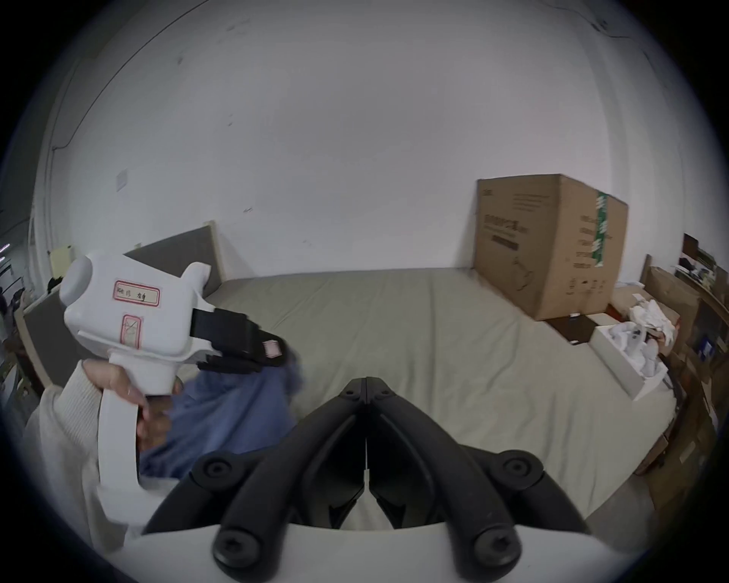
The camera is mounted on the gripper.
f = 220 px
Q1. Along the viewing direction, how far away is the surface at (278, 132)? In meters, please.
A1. I'd estimate 0.861 m.

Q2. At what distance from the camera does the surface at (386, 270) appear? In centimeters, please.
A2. The depth is 111.5 cm.

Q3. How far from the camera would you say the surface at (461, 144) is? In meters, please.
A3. It's about 0.867 m away.

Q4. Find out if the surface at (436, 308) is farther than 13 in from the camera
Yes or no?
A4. Yes.

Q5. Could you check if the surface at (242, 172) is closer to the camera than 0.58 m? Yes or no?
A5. No.

